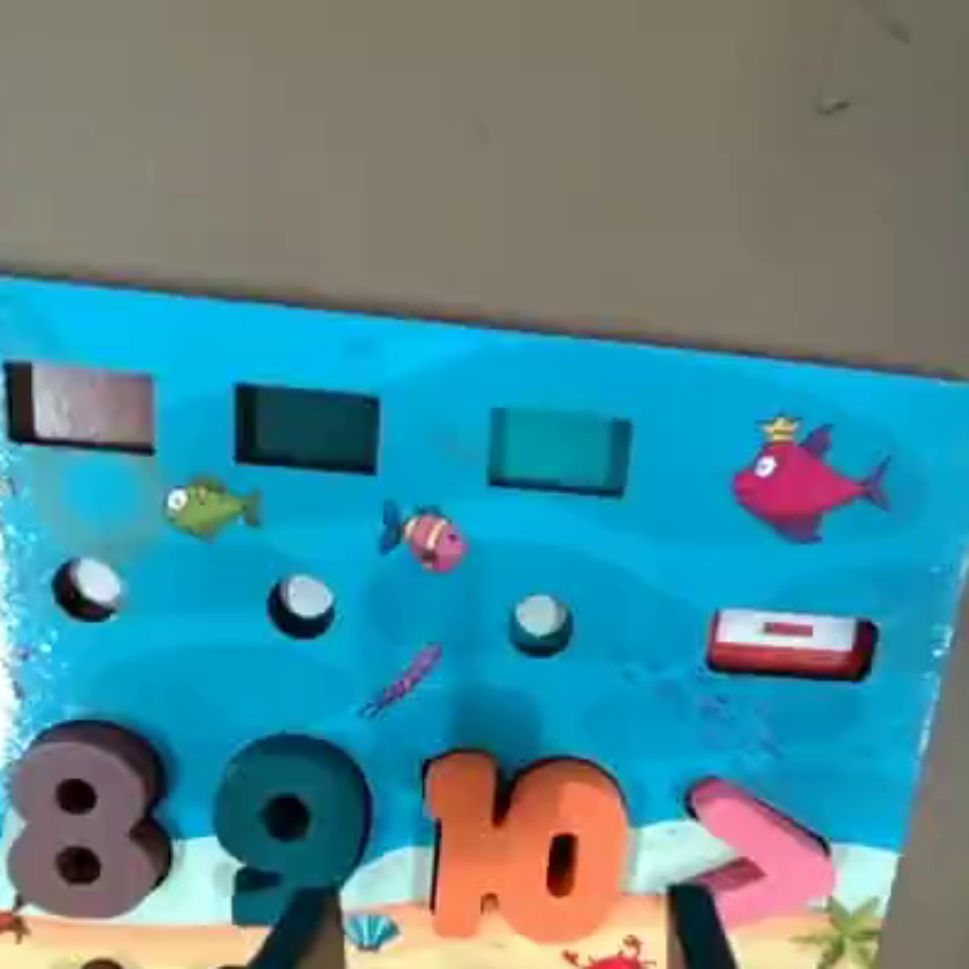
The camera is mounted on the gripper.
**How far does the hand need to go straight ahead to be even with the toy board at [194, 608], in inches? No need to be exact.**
~1 in

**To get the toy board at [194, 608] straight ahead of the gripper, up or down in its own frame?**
up

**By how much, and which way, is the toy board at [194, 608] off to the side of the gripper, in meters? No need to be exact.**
0.06 m to the left

